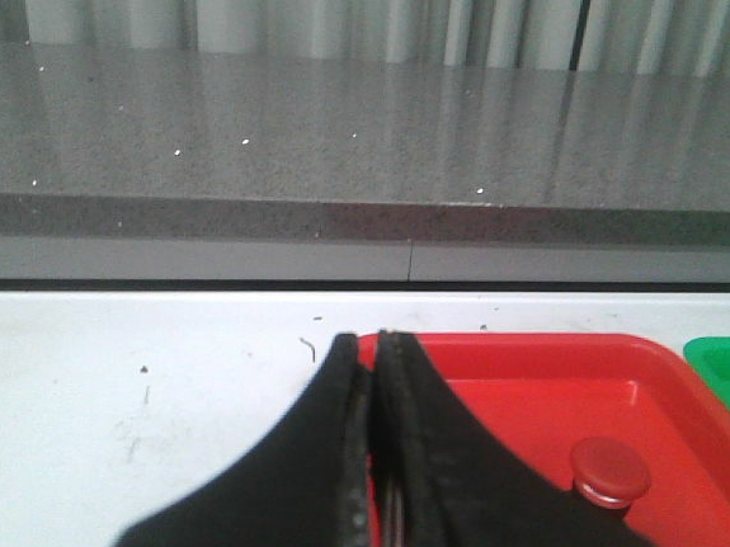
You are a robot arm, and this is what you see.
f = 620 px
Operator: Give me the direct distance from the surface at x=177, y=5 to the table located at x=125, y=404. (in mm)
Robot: around 901 mm
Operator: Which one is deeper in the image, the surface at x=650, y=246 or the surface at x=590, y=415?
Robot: the surface at x=650, y=246
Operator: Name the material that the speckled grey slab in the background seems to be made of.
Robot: It seems to be made of polished stone, such as granite.
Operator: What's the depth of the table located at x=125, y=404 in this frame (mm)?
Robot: around 453 mm
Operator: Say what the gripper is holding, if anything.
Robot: The gripper doesn't appear to be holding anything.
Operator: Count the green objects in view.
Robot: There is one green object, partly in view.
